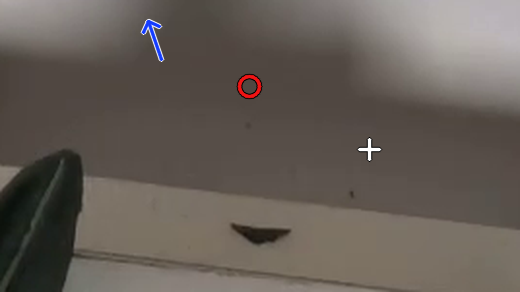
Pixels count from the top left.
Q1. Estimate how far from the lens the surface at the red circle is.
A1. That's 28.2cm.

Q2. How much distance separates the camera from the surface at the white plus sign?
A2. 27.7cm or so.

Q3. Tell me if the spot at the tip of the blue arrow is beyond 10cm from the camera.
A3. yep

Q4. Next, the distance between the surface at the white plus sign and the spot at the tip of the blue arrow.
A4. ~11.3cm

